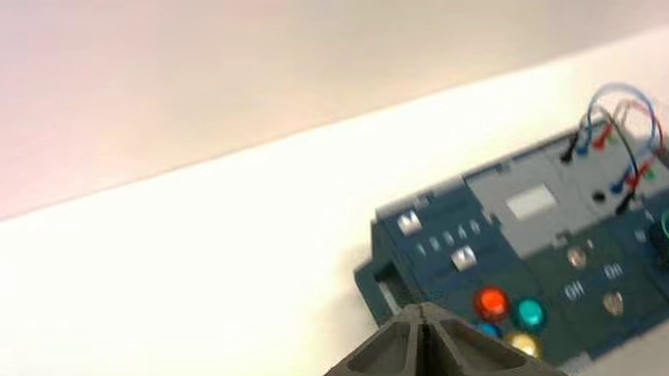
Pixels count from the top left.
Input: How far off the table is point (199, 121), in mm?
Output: 67
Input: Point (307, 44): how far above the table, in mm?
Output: 129
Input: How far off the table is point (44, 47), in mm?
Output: 190
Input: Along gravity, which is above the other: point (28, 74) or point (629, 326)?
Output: point (28, 74)
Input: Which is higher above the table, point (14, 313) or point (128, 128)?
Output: point (128, 128)
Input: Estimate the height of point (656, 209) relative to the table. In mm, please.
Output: 85
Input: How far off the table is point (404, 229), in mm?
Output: 92
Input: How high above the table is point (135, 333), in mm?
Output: 0
